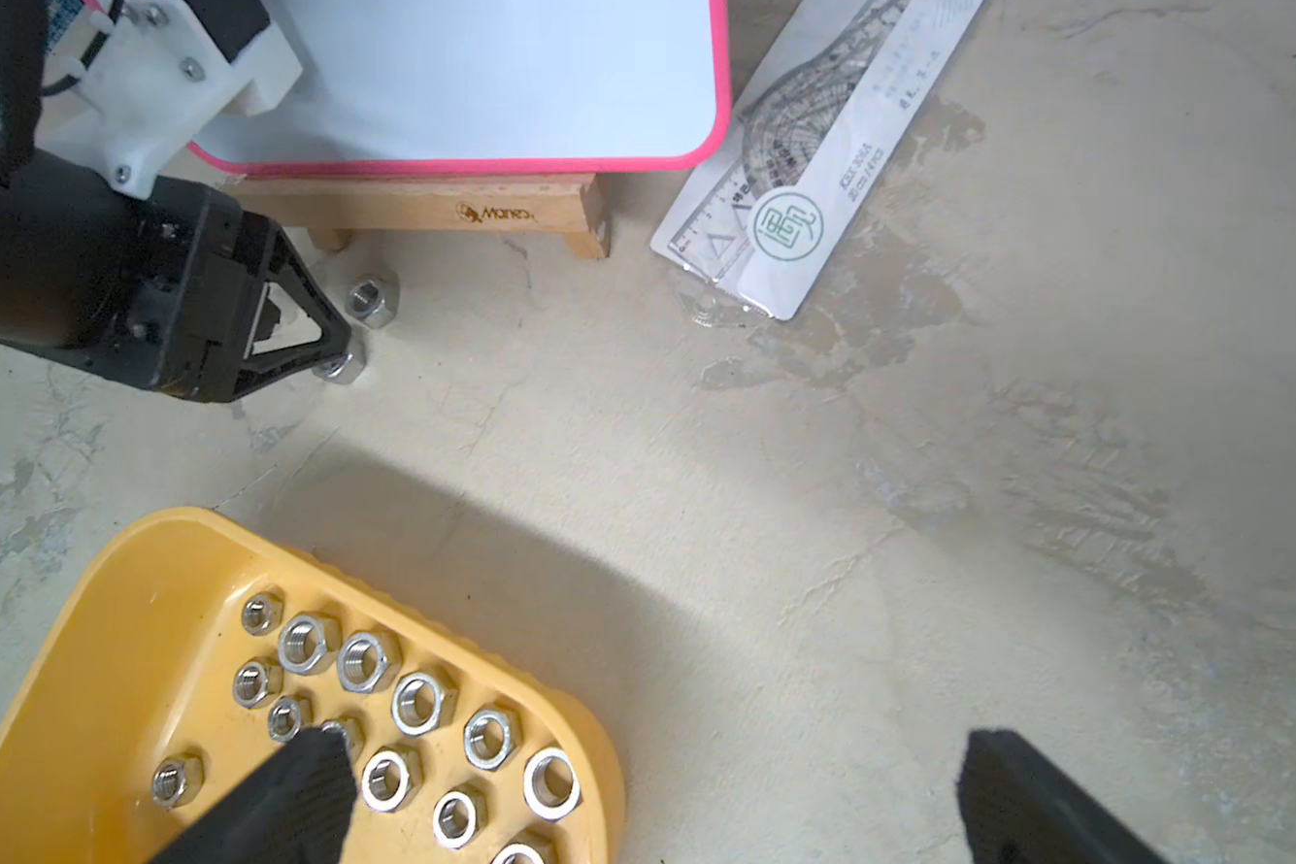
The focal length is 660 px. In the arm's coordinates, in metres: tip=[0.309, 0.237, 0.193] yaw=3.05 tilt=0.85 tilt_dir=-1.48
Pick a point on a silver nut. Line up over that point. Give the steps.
Silver nut: at (494, 723)
Where the gripper would land: (749, 712)
Gap right in the image ~ -0.110 m
Gap up in the image ~ -0.006 m
Image right, in the arm's axes = (cos(yaw), sin(yaw)) = (cos(3.05), sin(3.05)) = (-0.996, 0.091)
Image up, in the arm's axes = (-sin(yaw), cos(yaw)) = (-0.091, -0.996)
Move = gap right * image right + gap up * image up = -0.110 * (-0.996, 0.091) + (-0.006) * (-0.091, -0.996) = (0.110, -0.004) m
Goal = tip + move = (0.309, 0.237) + (0.110, -0.004) = (0.419, 0.233) m
Length of the move = sqrt(0.110**2 + (-0.004)**2) = 0.110 m
Lined up before the move (within 0.02 m)? 0.110 >= 0.02, so no
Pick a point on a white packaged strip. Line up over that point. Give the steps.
White packaged strip: at (766, 205)
Where the gripper would land: (749, 712)
Gap right in the image ~ 0.019 m
Gap up in the image ~ 0.207 m
Image right, in the arm's axes = (cos(yaw), sin(yaw)) = (cos(3.05), sin(3.05)) = (-0.996, 0.091)
Image up, in the arm's axes = (-sin(yaw), cos(yaw)) = (-0.091, -0.996)
Move = gap right * image right + gap up * image up = 0.019 * (-0.996, 0.091) + 0.207 * (-0.091, -0.996) = (-0.038, -0.204) m
Goal = tip + move = (0.309, 0.237) + (-0.038, -0.204) = (0.271, 0.033) m
Length of the move = sqrt((-0.038)**2 + (-0.204)**2) = 0.208 m
Lined up before the move (within 0.02 m)? 0.208 >= 0.02, so no
